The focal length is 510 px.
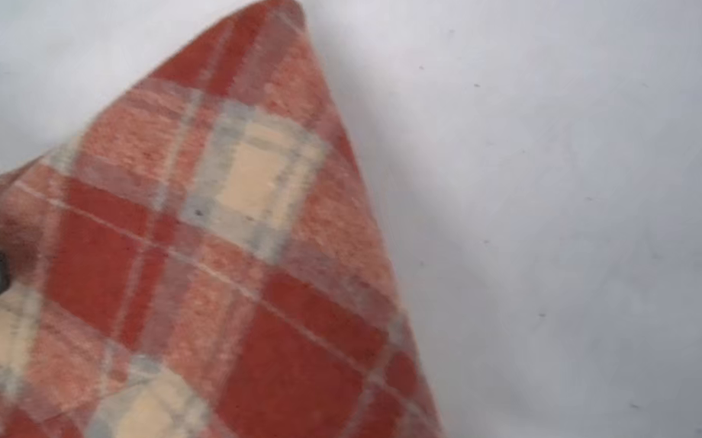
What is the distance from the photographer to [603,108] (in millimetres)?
199

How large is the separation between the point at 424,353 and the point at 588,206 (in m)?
0.07

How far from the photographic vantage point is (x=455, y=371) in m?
0.19

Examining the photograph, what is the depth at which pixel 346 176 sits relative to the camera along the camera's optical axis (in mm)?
180

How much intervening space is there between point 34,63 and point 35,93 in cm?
1.7

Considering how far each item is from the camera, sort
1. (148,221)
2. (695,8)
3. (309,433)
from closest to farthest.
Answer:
(309,433)
(148,221)
(695,8)

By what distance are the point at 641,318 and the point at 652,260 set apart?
0.055 ft

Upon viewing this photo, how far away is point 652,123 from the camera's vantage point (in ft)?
0.64

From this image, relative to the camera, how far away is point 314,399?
161 mm

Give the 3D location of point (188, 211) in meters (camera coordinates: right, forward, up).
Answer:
(-0.059, 0.179, 0.003)

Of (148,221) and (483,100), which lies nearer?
(148,221)

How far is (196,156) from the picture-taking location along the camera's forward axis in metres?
0.19

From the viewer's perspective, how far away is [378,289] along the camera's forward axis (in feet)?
0.55

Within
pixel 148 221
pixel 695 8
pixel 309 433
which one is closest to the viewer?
pixel 309 433

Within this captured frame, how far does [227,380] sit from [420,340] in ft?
0.23

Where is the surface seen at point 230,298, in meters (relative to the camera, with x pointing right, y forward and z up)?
(-0.041, 0.170, -0.026)

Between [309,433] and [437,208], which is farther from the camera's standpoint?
[437,208]

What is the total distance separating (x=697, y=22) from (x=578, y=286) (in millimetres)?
86

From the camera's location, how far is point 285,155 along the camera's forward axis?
7.14 inches

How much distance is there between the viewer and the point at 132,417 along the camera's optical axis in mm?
173

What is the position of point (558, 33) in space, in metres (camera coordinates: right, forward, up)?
(0.066, 0.206, 0.060)

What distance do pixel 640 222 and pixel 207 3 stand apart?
7.25 inches

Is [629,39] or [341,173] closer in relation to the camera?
[341,173]
